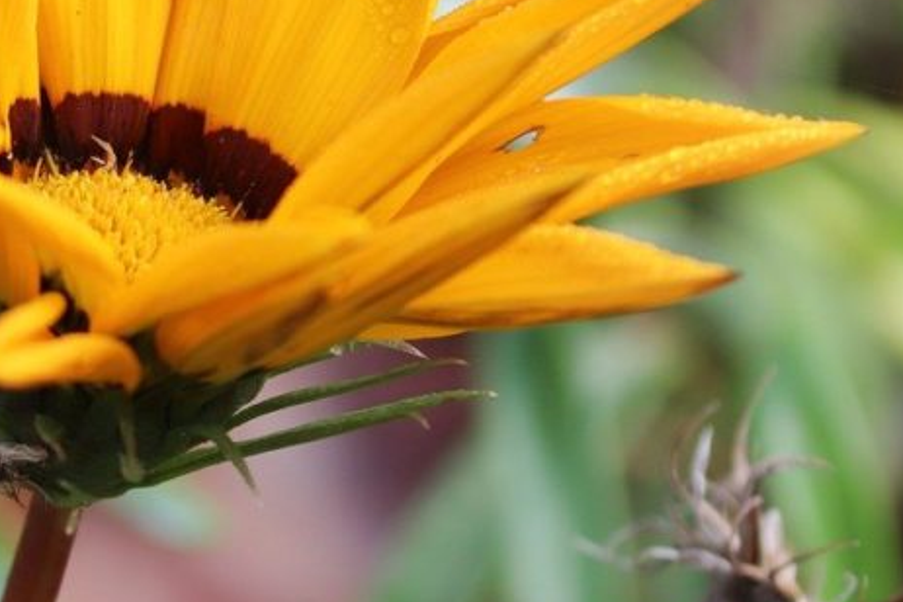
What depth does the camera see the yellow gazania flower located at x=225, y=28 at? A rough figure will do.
8 inches
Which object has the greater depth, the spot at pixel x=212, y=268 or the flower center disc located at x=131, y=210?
The flower center disc located at x=131, y=210
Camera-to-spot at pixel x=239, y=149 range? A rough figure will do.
8 inches
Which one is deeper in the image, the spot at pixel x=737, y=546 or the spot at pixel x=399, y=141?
The spot at pixel x=737, y=546
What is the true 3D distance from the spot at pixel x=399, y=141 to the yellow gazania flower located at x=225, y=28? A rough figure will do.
1 inch
